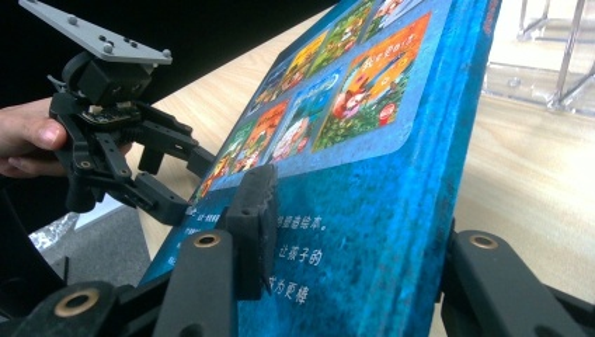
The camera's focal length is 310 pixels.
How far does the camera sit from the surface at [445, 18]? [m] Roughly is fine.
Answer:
0.10m
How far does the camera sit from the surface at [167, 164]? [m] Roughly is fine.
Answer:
0.34m
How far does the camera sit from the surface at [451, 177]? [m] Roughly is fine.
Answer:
0.07m
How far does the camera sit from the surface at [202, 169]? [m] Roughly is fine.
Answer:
0.27m
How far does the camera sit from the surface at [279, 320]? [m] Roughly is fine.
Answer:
0.07m
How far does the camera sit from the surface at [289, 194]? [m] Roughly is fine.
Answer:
0.11m
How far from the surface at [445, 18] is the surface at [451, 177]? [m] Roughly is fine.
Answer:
0.06m
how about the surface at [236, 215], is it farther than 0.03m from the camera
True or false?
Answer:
true
